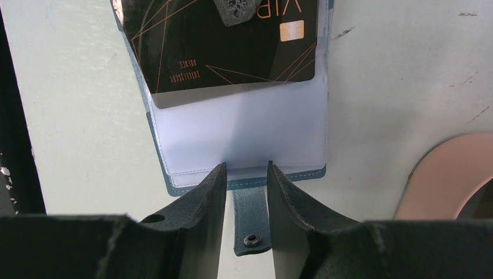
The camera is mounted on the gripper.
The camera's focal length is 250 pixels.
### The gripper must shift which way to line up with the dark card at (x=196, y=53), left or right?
left

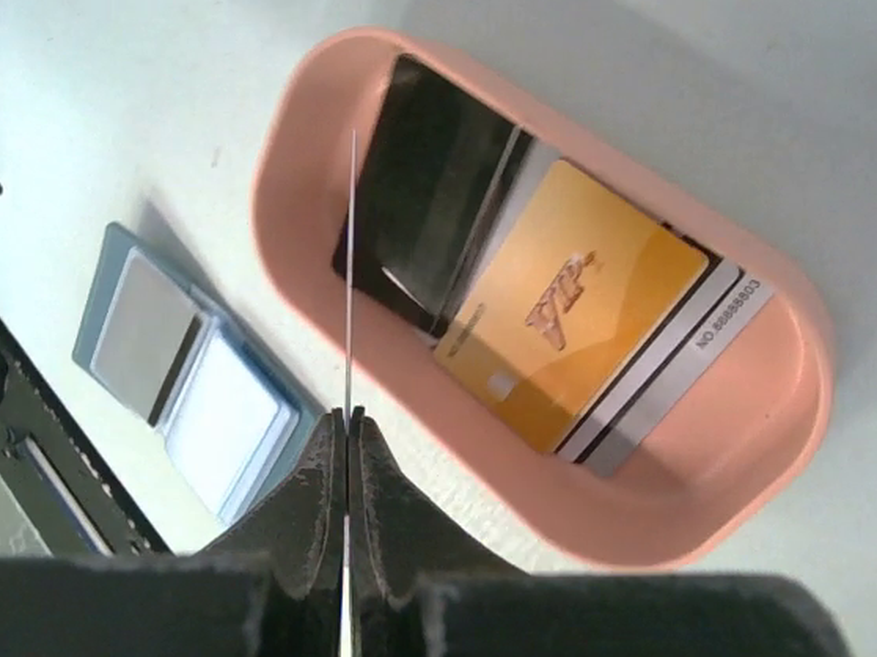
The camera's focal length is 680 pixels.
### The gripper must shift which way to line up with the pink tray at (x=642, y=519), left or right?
right

